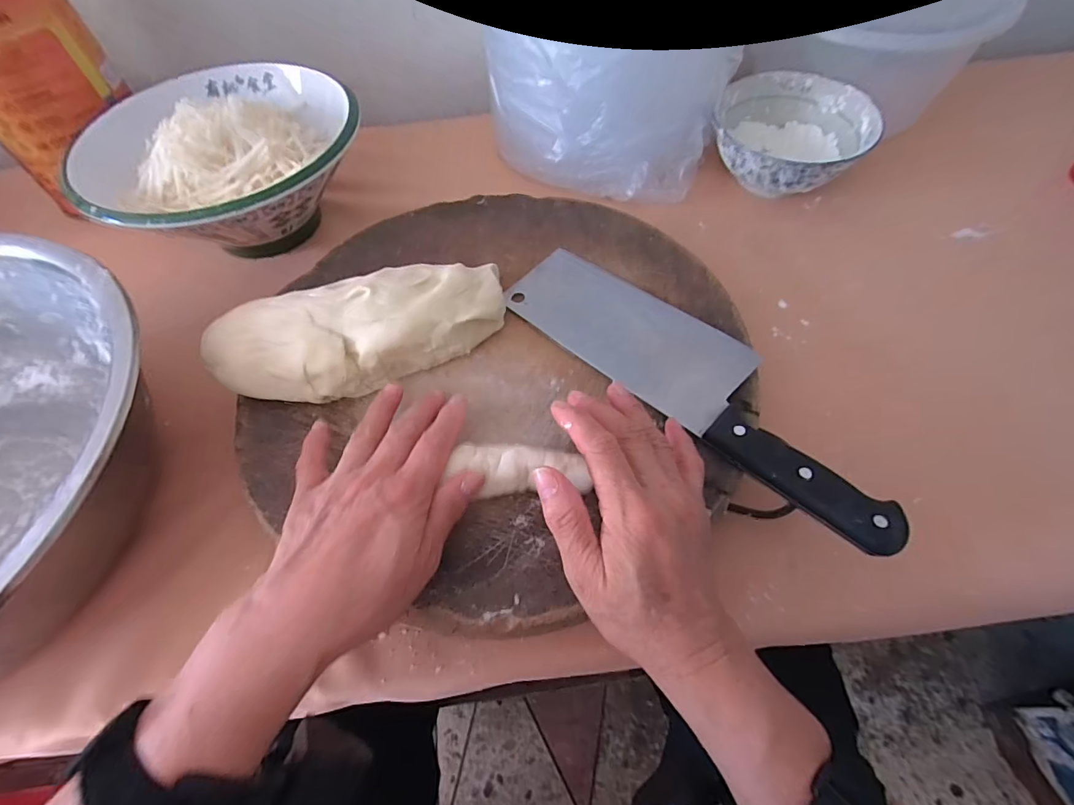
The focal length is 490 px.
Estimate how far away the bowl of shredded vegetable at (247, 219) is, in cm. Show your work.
Endpoints: (64, 156), (344, 156)
True size ≈ 25.7 cm
Apparent size = 344 - 64 = 280 px
Distance = focal length * true size / apparent size = 490 * 25.7 / 280 = 45.0 cm
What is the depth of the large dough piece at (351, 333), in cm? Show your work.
Endpoints: (206, 368), (504, 297)
True size ≈ 20.8 cm
Apparent size = sqrt((504 - 206)^2 + (368 - 297)^2) = 306 px
Distance = focal length * true size / apparent size = 490 * 20.8 / 306 = 33.3 cm
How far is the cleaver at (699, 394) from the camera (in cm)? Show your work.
Endpoints: (530, 269), (910, 532)
True size ≈ 30.8 cm
Apparent size = sqrt((910 - 530)^2 + (532 - 269)^2) = 462 px
Distance = focal length * true size / apparent size = 490 * 30.8 / 462 = 32.7 cm
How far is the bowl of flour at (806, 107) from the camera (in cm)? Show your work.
Endpoints: (713, 130), (884, 130)
True size ≈ 16.8 cm
Apparent size = 884 - 713 = 171 px
Distance = focal length * true size / apparent size = 490 * 16.8 / 171 = 48.1 cm
